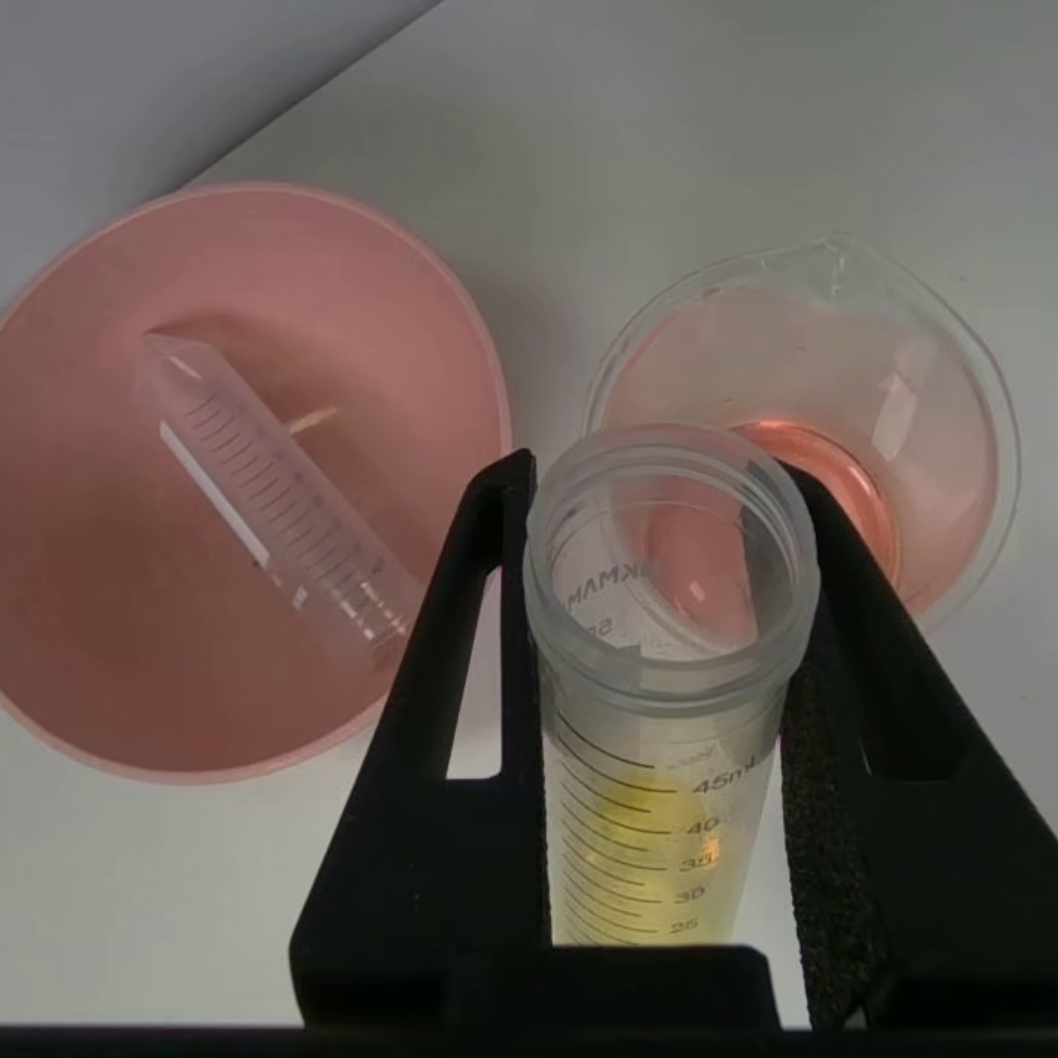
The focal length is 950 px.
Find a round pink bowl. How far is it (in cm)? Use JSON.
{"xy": [143, 651], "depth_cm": 26.6}
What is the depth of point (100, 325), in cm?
26.5
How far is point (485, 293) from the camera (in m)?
0.31
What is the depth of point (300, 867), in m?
0.29
